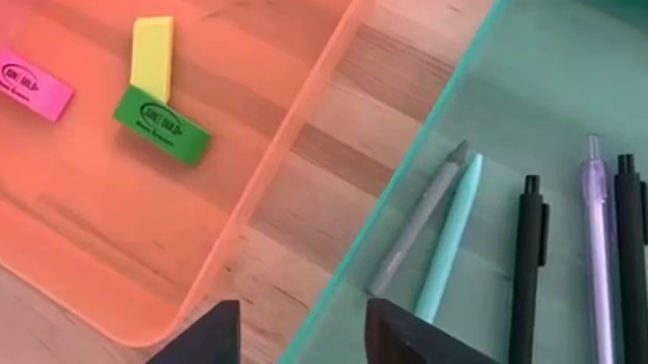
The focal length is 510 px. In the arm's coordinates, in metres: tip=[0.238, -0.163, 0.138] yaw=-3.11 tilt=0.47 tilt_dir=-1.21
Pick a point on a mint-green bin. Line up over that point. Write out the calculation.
Mint-green bin: at (611, 53)
Spot straight below the gripper: (332, 296)
Error right in the image ~ 0.135 m
Error up in the image ~ 0.117 m
Image right, in the arm's axes = (cos(yaw), sin(yaw)) = (cos(-3.11), sin(-3.11)) = (-1.000, -0.032)
Image up, in the arm's axes = (-sin(yaw), cos(yaw)) = (0.032, -1.000)
Move = error right * image right + error up * image up = 0.135 * (-1.000, -0.032) + 0.117 * (0.032, -1.000) = (-0.131, -0.121) m
New position = tip + move = (0.238, -0.163) + (-0.131, -0.121) = (0.107, -0.284) m
Distance to move = sqrt((-0.131)**2 + (-0.121)**2) = 0.178 m
Lined up before moving (within 0.02 m)? 0.178 >= 0.02, so no
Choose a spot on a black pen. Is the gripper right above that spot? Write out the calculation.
Black pen: at (534, 210)
Spot straight below the gripper: (332, 296)
Error right in the image ~ 0.095 m
Error up in the image ~ 0.041 m
Image right, in the arm's axes = (cos(yaw), sin(yaw)) = (cos(-3.11), sin(-3.11)) = (-1.000, -0.032)
Image up, in the arm's axes = (-sin(yaw), cos(yaw)) = (0.032, -1.000)
Move = error right * image right + error up * image up = 0.095 * (-1.000, -0.032) + 0.041 * (0.032, -1.000) = (-0.094, -0.044) m
New position = tip + move = (0.238, -0.163) + (-0.094, -0.044) = (0.144, -0.207) m
Distance to move = sqrt((-0.094)**2 + (-0.044)**2) = 0.104 m
Lined up (within 0.02 m)? 0.104 >= 0.02, so no
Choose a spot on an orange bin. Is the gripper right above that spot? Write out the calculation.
Orange bin: at (111, 222)
Spot straight below the gripper: (332, 296)
Error right in the image ~ -0.117 m
Error up in the image ~ 0.039 m
Image right, in the arm's axes = (cos(yaw), sin(yaw)) = (cos(-3.11), sin(-3.11)) = (-1.000, -0.032)
Image up, in the arm's axes = (-sin(yaw), cos(yaw)) = (0.032, -1.000)
Move = error right * image right + error up * image up = -0.117 * (-1.000, -0.032) + 0.039 * (0.032, -1.000) = (0.118, -0.035) m
New position = tip + move = (0.238, -0.163) + (0.118, -0.035) = (0.356, -0.198) m
Distance to move = sqrt(0.118**2 + (-0.035)**2) = 0.123 m
Lined up (within 0.02 m)? 0.123 >= 0.02, so no
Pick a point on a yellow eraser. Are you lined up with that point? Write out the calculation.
Yellow eraser: at (152, 28)
Spot straight below the gripper: (332, 296)
Error right in the image ~ -0.092 m
Error up in the image ~ 0.140 m
Image right, in the arm's axes = (cos(yaw), sin(yaw)) = (cos(-3.11), sin(-3.11)) = (-1.000, -0.032)
Image up, in the arm's axes = (-sin(yaw), cos(yaw)) = (0.032, -1.000)
Move = error right * image right + error up * image up = -0.092 * (-1.000, -0.032) + 0.140 * (0.032, -1.000) = (0.096, -0.137) m
New position = tip + move = (0.238, -0.163) + (0.096, -0.137) = (0.334, -0.300) m
Distance to move = sqrt(0.096**2 + (-0.137)**2) = 0.167 m
Lined up (within 0.02 m)? 0.167 >= 0.02, so no
